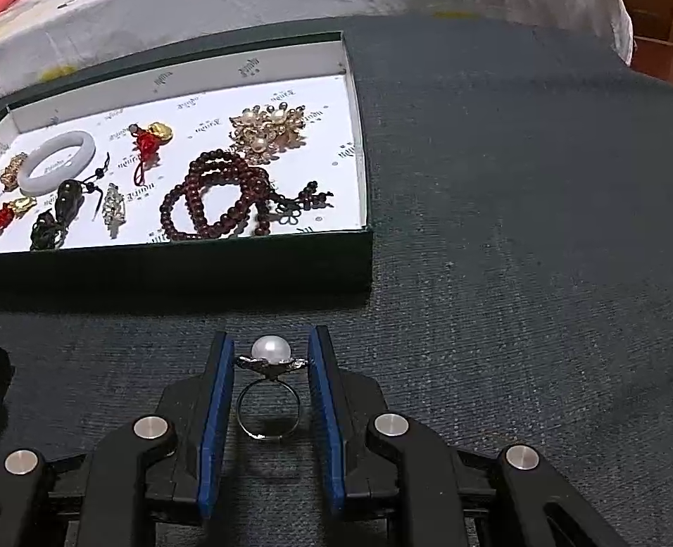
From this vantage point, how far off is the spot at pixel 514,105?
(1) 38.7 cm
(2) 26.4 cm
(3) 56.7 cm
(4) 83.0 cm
(2)
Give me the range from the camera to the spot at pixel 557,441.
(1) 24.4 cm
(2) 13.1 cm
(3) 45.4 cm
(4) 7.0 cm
(2)
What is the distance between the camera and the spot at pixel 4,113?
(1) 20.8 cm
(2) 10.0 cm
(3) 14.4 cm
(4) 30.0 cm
(4)
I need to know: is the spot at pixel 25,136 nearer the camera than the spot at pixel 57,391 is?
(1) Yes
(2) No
(2)
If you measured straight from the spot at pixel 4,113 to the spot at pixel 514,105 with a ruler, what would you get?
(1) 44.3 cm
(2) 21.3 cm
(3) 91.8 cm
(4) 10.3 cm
(1)
